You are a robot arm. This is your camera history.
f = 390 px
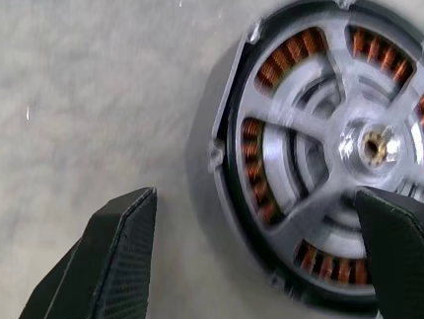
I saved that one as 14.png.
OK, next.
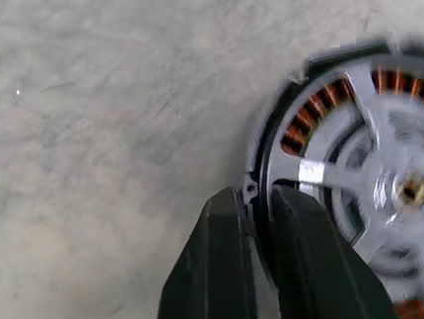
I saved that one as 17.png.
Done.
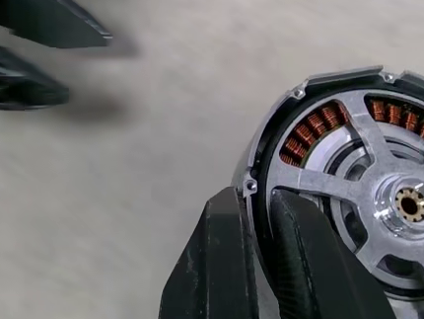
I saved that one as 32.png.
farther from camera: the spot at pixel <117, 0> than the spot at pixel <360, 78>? Yes
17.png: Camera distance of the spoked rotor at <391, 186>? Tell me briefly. The depth is 10.0 cm.
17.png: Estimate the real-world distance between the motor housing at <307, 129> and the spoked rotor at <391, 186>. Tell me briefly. I get 2.6 cm.
